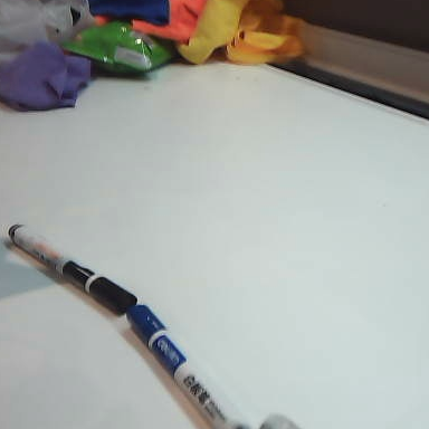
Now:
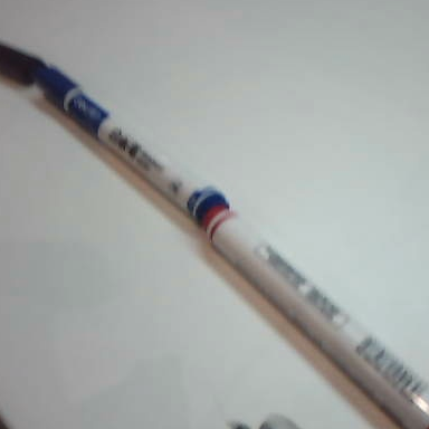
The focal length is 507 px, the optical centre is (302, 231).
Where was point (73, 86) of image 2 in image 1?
[159, 328]
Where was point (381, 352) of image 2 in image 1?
out of view
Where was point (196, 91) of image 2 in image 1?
[255, 331]
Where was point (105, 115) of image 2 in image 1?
[183, 359]
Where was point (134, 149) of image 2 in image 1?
[204, 396]
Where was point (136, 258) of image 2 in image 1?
out of view
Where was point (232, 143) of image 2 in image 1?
[284, 389]
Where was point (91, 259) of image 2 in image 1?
out of view
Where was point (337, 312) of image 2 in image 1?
out of view
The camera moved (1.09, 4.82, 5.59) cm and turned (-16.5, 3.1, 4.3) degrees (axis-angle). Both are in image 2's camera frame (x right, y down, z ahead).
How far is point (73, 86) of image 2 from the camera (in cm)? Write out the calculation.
Match in image 1: (159, 328)
Lens distortion: small
Without the rotation = (159, 328) rotated by (16.5, -3.1, -4.3) degrees = (134, 193)
Shift in y = 193 − 86 = 107 px
Pixels from centre = 193 − 231 = -38 px
Depth = (focal length × move down − pixels from centre × move ahead) ÷ shift = (507 × 4.82 − (-38) × 5.59) ÷ 107 = (2443.74 − (-212.42)) ÷ 107 = 2656.16 ÷ 107 = 24.8 cm
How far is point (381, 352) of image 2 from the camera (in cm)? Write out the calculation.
Match in image 1: out of view, so can't triangulate
Estimated depth ≈ 16.0 cm
